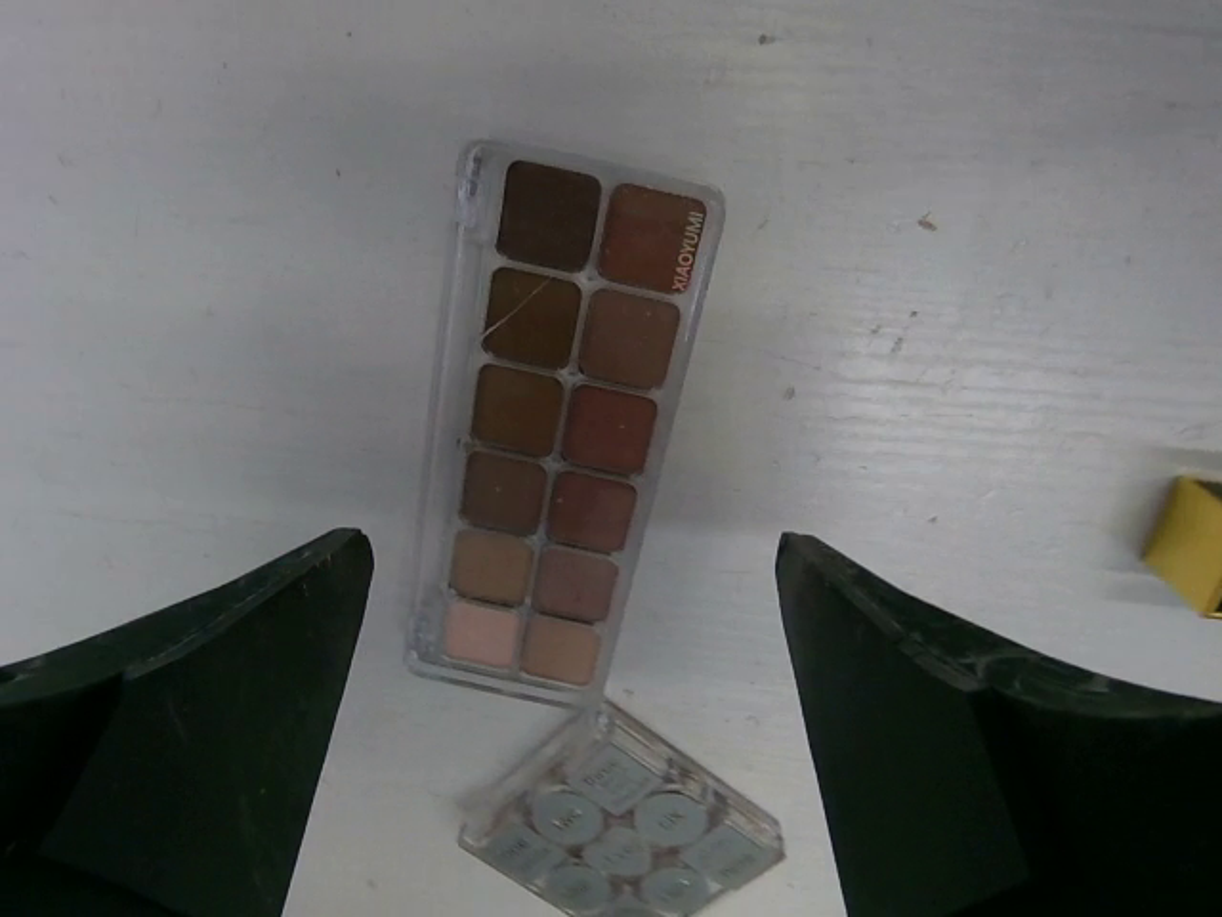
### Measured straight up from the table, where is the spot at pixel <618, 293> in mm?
Its height is 0 millimeters.

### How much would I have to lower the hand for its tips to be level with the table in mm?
The tips are 32 millimeters up.

